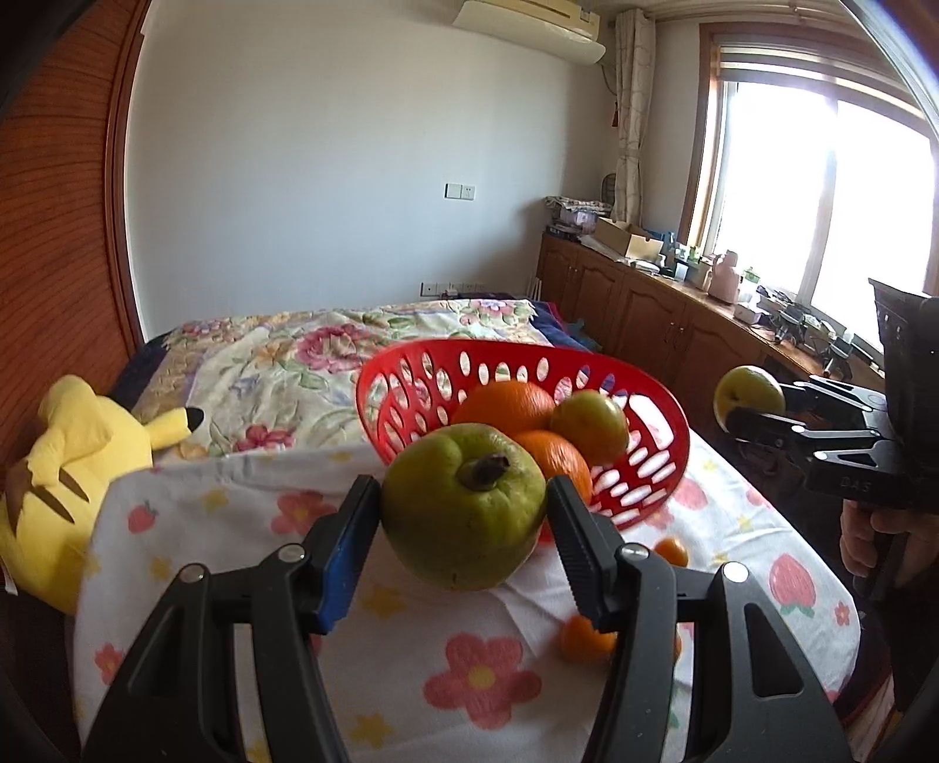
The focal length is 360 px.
Q1. From this vantage point, how far off is the red basket at pixel (409, 390) in cm?
A1. 29.9 centimeters

Q2. How wide does the green fruit at pixel (461, 493) measure in cm?
A2. 4.8 centimeters

